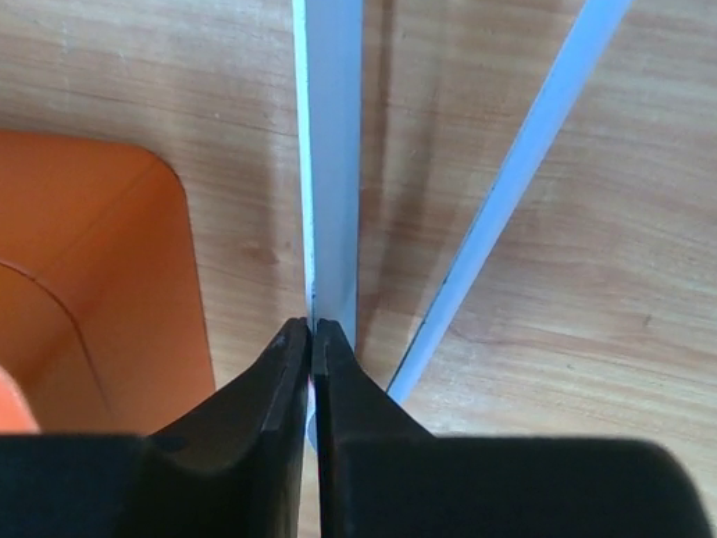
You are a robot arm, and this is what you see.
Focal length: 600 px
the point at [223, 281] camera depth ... 16.7 centimetres
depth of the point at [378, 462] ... 3.3 centimetres
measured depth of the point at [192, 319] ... 16.7 centimetres
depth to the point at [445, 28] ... 11.5 centimetres
